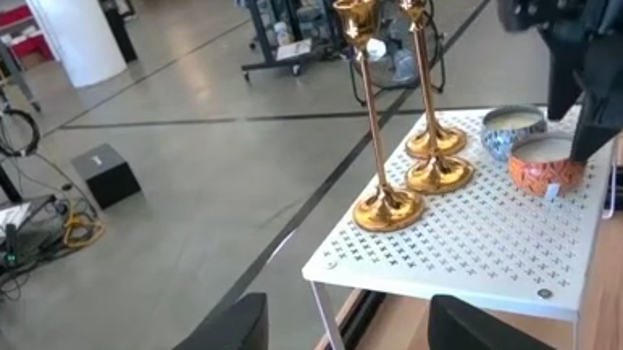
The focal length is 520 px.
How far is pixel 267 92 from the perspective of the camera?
4.48m

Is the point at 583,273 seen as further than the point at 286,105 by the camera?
No

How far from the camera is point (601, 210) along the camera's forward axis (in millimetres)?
435

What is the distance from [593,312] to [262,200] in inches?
100.74

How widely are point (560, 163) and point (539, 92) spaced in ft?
8.95

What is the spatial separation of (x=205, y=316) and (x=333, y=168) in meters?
1.20

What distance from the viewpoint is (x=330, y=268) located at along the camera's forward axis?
0.46 m

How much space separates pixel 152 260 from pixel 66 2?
389.3cm

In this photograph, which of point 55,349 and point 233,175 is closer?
point 55,349

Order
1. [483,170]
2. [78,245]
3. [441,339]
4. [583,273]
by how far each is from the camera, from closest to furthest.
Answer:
[441,339] < [583,273] < [483,170] < [78,245]

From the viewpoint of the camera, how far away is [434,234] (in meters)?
0.46

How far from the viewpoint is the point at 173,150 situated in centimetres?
399.9

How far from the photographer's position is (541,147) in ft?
1.62

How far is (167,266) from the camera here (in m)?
2.72

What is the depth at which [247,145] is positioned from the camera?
3.68 m

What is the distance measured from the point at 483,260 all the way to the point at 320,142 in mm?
3011

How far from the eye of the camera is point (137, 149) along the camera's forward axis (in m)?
4.21

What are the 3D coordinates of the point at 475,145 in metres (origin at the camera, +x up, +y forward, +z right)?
(0.031, 0.580, 0.179)

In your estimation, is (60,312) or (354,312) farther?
(60,312)

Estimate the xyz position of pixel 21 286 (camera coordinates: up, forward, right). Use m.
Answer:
(-0.648, 2.954, -1.691)

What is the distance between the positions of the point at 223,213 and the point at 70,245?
1048 mm

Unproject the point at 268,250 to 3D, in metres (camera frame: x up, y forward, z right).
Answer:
(-0.378, 2.562, -0.213)

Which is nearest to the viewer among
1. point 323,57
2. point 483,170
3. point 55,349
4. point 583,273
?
point 583,273
